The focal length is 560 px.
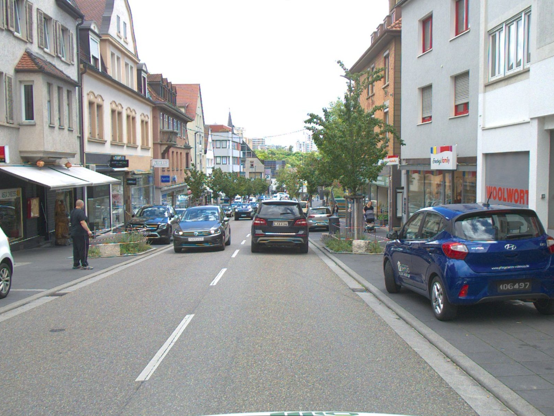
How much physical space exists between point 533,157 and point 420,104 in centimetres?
1134

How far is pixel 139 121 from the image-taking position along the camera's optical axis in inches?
1524

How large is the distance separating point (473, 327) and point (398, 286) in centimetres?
278

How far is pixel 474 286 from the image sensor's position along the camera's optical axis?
7.06 metres

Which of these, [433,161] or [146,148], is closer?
[433,161]

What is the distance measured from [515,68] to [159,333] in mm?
13348

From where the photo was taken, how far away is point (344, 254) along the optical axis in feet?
57.1

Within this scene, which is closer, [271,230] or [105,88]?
[271,230]

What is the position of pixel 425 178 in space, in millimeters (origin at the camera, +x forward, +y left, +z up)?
(26399, -7026, 1338)

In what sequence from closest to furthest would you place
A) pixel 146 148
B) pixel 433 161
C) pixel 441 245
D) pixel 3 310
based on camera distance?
pixel 441 245
pixel 3 310
pixel 433 161
pixel 146 148

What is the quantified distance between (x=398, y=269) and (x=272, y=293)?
2.21 metres

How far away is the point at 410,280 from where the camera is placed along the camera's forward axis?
886cm

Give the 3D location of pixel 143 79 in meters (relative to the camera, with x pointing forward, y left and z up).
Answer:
(39.86, 9.50, 8.70)

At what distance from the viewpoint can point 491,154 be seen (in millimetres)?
17372

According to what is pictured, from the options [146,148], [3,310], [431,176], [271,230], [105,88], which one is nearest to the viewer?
[3,310]

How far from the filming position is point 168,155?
50.5 metres

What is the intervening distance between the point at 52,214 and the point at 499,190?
55.2 ft

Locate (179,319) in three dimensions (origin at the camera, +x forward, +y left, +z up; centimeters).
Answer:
(759, 132, -143)

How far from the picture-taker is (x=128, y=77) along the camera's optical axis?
36.2 meters

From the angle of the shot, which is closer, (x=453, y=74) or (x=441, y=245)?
(x=441, y=245)

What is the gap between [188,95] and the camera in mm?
79339

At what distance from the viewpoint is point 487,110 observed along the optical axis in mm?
17333

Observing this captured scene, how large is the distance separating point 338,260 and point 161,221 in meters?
10.4
